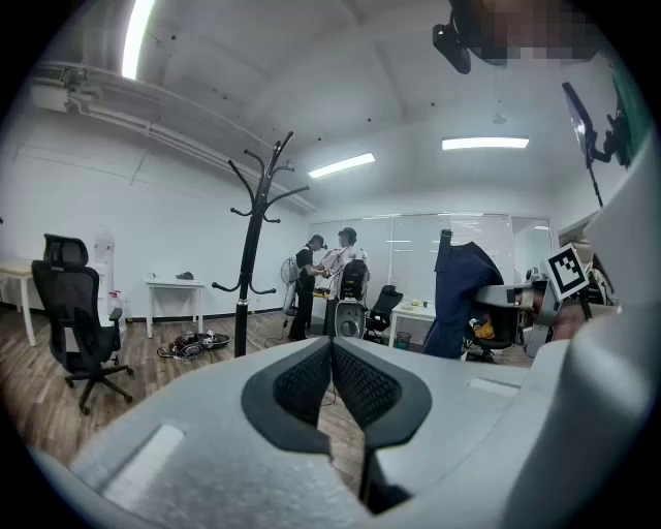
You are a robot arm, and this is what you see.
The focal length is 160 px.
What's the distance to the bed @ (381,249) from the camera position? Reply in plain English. I can't find the bed in this picture.
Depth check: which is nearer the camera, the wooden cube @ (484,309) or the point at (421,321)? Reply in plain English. I don't see the wooden cube anywhere in the frame.
Where in the image can you see a coat rack? (253,248)
